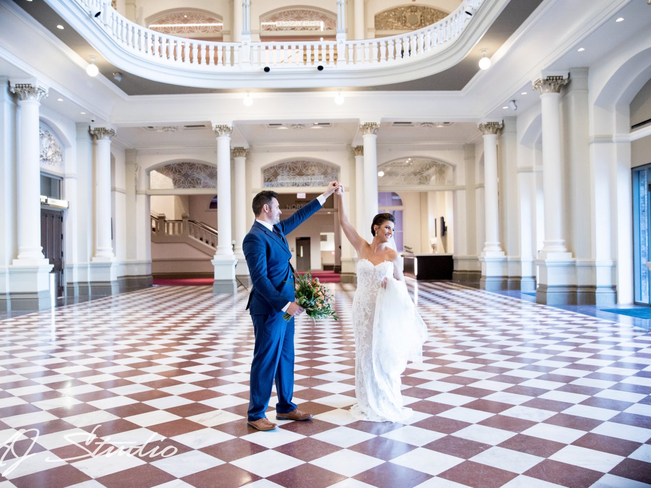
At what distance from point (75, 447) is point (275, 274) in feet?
5.64

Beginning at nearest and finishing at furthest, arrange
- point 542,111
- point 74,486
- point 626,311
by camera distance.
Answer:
point 74,486
point 626,311
point 542,111

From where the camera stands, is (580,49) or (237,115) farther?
(237,115)

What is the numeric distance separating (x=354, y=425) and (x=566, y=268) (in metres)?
9.07

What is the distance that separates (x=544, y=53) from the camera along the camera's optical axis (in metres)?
11.4

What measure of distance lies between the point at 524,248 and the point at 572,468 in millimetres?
13125

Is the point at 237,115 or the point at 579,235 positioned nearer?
the point at 579,235

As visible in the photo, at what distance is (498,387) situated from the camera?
194 inches

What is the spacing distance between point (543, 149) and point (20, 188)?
455 inches

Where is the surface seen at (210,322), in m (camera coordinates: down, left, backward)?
(1.44, 2.11, -9.74)

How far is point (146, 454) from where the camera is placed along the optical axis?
130 inches

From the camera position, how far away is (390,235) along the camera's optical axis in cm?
414

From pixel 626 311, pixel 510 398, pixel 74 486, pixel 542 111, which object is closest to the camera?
pixel 74 486

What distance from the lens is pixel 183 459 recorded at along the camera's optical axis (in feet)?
10.6

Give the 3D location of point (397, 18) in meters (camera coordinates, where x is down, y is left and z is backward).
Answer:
(-8.05, -2.56, -19.15)

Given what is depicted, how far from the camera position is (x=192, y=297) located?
15161 mm

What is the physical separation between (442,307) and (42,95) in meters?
10.1

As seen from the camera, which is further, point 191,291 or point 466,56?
point 191,291

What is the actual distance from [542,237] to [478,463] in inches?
504

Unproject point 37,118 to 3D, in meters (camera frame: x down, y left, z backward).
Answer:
(-2.82, 6.47, -11.81)

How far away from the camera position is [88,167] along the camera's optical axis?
1540 centimetres

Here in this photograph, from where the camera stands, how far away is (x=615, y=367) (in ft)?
18.4

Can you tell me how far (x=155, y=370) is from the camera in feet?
19.0
